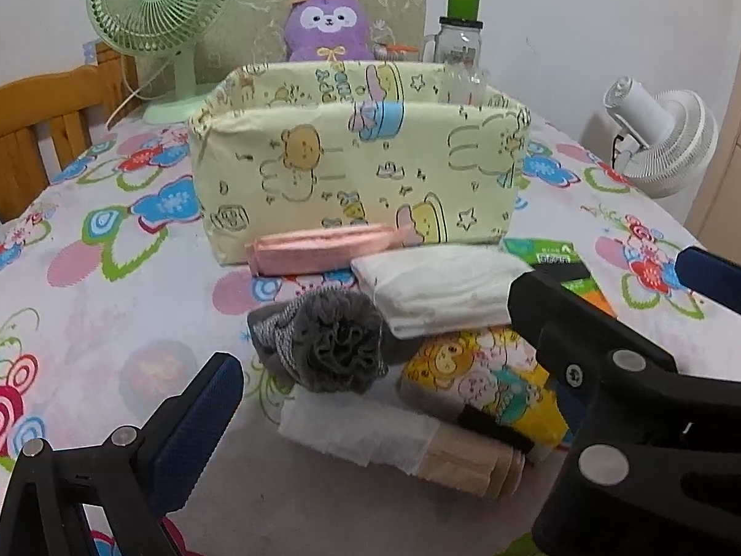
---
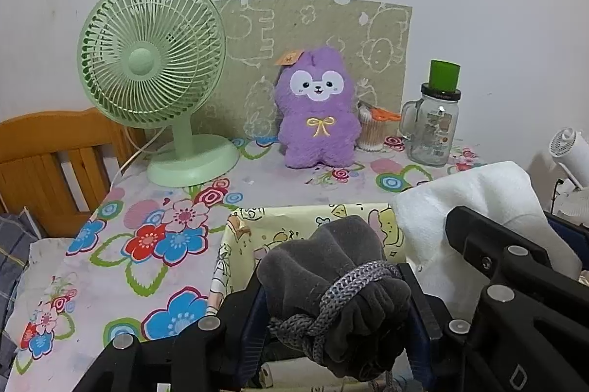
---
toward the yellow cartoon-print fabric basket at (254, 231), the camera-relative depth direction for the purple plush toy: closer
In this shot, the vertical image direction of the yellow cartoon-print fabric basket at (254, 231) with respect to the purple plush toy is down.
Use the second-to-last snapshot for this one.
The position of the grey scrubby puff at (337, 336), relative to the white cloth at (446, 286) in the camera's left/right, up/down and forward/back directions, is 1.6 inches to the left, 0.6 inches down and 0.8 inches back.
